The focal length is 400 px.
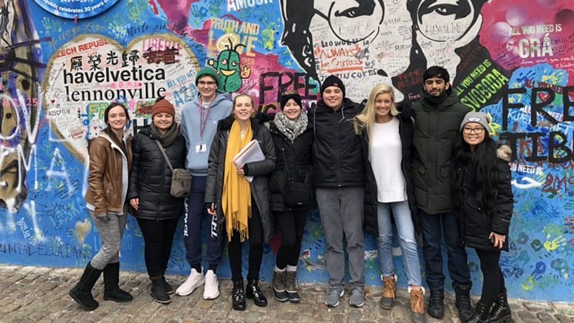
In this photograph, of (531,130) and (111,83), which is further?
(111,83)

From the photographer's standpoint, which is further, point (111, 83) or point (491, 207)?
point (111, 83)

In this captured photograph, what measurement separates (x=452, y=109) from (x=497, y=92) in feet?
2.38

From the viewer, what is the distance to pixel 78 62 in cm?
472

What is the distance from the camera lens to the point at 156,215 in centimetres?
392

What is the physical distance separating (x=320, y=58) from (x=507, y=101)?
1894 mm

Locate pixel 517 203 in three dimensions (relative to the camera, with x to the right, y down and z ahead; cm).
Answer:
(229, 41, 401)

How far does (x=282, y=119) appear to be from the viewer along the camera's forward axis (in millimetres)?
3781

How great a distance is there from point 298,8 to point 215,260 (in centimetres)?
278

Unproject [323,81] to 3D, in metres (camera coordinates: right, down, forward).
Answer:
(0.38, -0.85, 4.26)

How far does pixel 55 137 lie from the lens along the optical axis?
4797 millimetres

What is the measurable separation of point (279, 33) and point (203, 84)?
0.98 meters

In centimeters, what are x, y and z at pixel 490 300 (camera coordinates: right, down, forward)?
(174, 119, 346)

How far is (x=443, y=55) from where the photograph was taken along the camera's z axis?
4.05 m

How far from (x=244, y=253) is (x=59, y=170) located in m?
2.43

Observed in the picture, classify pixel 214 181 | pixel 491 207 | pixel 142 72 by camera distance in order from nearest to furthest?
pixel 491 207, pixel 214 181, pixel 142 72

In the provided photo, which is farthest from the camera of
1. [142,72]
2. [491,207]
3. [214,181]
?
[142,72]

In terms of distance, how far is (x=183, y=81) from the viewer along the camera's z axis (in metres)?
4.52

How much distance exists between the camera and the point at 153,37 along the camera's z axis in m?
4.52

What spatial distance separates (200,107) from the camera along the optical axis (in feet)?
13.6

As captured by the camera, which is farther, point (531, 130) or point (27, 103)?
point (27, 103)

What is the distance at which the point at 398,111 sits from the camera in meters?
3.68

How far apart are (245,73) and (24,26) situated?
2.75 m
